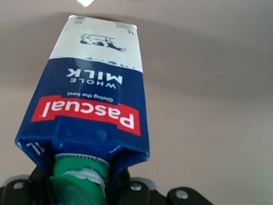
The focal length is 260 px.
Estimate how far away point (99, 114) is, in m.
0.131
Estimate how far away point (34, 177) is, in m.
0.126
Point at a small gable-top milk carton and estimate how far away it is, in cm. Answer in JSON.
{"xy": [88, 104], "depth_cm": 13.7}
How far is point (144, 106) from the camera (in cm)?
14.7
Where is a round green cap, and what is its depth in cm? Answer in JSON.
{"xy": [79, 194], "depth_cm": 11.5}
